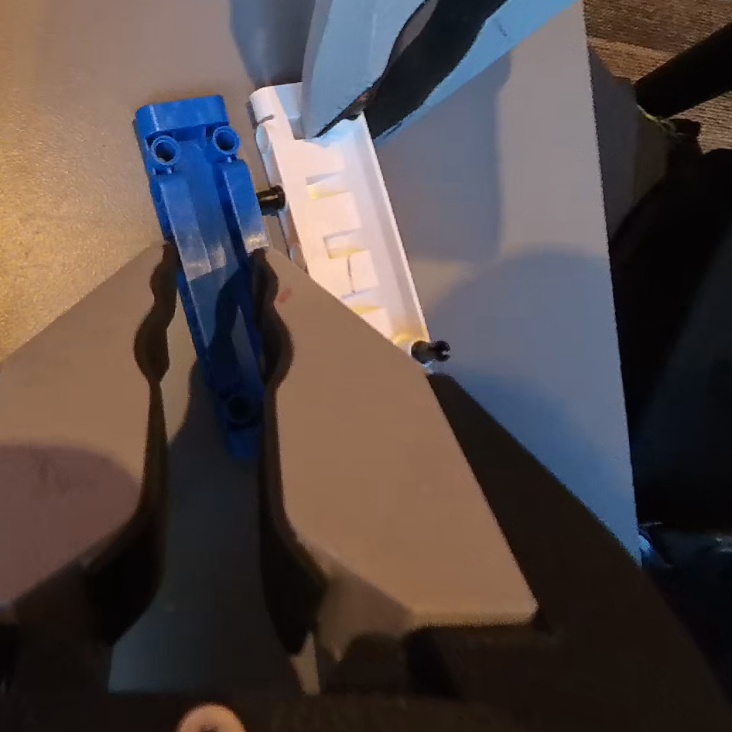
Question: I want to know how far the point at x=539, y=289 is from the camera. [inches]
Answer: About 8.3 in.

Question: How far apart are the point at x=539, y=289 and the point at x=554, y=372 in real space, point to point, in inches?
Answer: Close to 1.0 in.

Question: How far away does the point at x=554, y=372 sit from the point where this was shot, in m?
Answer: The point at x=554, y=372 sits about 0.213 m away.

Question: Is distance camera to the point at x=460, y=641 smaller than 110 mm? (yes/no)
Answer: yes

